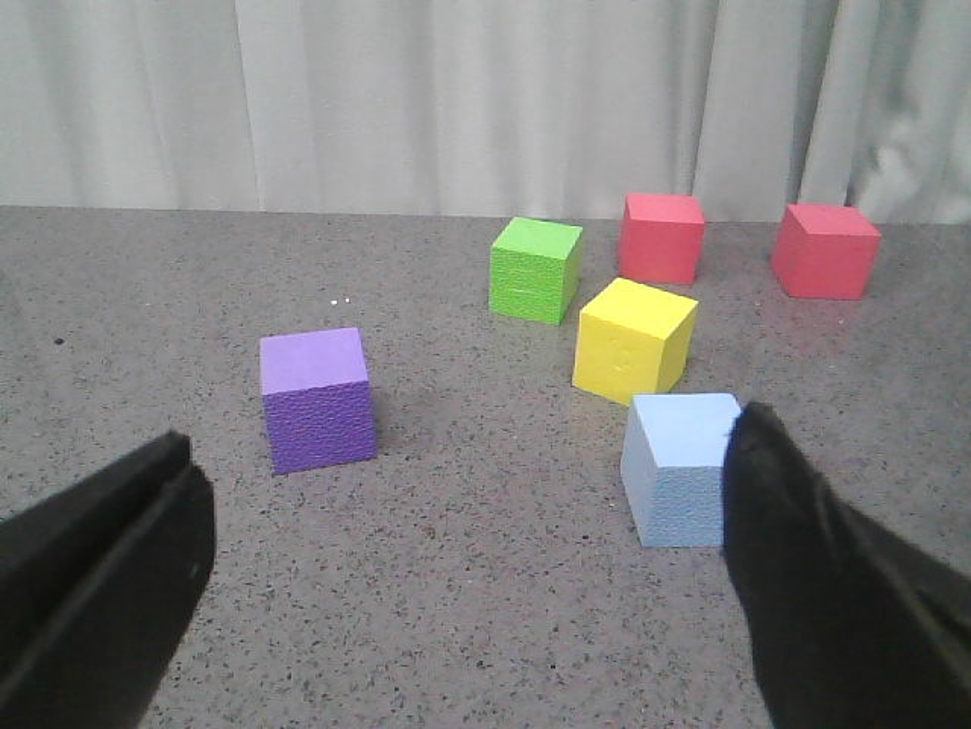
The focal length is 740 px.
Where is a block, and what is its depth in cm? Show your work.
Pixel: (314, 380)
Edges: (307, 333), (326, 465)
Apparent size = √((326 - 307)² + (465 - 333)²) = 133 px
Physical size ≈ 8.1 cm
Depth = focal length × physical size / apparent size = 740 × 8.1 / 133 = 45.1 cm
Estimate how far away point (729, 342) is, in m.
0.58
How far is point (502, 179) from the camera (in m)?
0.75
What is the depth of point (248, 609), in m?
0.36
